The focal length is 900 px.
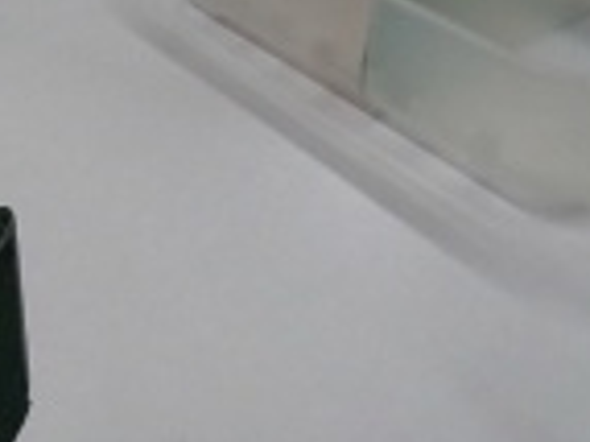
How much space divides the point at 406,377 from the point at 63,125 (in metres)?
0.16

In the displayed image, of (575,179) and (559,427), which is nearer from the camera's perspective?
(559,427)

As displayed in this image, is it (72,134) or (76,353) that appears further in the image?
(72,134)

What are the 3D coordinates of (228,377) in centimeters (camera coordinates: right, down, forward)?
(-1.7, 3.9, 22.5)

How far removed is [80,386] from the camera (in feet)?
0.73

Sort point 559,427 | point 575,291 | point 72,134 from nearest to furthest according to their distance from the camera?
1. point 559,427
2. point 575,291
3. point 72,134

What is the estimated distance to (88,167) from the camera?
11.59 inches

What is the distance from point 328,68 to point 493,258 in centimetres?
9.9

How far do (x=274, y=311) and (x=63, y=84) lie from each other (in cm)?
14.5

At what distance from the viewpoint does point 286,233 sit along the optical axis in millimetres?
267

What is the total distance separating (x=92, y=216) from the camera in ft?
0.90

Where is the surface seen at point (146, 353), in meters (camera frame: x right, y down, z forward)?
(-0.038, 0.034, 0.231)

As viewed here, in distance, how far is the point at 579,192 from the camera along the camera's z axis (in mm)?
258

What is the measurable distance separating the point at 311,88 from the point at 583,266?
0.12 metres

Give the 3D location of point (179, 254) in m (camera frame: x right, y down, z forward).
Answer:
(-0.034, 0.009, 0.260)

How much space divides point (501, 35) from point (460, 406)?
162 mm

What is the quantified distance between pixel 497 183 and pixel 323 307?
0.232 feet

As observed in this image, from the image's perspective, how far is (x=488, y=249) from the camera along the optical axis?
26.0 centimetres

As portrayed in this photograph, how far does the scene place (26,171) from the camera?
29.2 cm

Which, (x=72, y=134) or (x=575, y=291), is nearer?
(x=575, y=291)

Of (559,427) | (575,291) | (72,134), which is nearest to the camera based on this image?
(559,427)

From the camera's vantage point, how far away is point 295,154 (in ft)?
0.98

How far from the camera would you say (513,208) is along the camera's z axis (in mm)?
273
